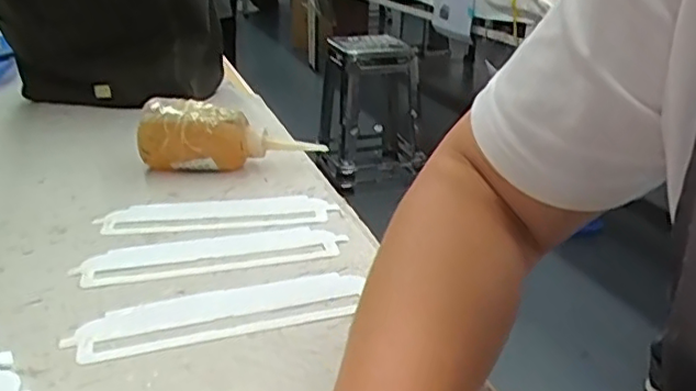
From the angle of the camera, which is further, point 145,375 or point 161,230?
point 161,230

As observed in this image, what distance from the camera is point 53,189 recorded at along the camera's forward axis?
58.3 cm

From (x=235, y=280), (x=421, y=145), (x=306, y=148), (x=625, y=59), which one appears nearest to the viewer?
(x=625, y=59)

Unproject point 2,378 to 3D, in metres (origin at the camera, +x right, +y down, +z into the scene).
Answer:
(-0.182, 0.096, 0.345)

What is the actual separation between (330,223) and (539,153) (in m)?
0.24

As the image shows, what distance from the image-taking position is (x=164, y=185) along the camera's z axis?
57.8 cm

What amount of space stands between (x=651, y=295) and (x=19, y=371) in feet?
4.23

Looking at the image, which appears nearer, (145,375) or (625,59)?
(625,59)

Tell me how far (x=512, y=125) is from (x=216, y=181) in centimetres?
34.5

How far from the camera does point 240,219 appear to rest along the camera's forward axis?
1.713ft

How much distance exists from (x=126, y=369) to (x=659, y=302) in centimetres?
126.4

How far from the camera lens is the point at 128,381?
0.35 metres

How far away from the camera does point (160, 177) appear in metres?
0.59

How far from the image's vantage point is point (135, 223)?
0.52 meters

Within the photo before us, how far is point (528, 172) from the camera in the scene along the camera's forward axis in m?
0.30

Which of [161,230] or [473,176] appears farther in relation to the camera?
[161,230]

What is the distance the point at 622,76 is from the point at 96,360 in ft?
1.00

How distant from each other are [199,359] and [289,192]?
22.3cm

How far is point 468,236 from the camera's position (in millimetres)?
305

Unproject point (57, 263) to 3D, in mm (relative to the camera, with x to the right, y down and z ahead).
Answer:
(-205, 48, 463)

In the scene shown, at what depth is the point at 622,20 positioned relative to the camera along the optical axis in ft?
0.85

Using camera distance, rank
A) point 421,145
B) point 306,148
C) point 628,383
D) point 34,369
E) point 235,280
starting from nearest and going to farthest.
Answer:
point 34,369 → point 235,280 → point 306,148 → point 628,383 → point 421,145

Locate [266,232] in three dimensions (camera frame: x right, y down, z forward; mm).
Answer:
(-62, 28, 498)
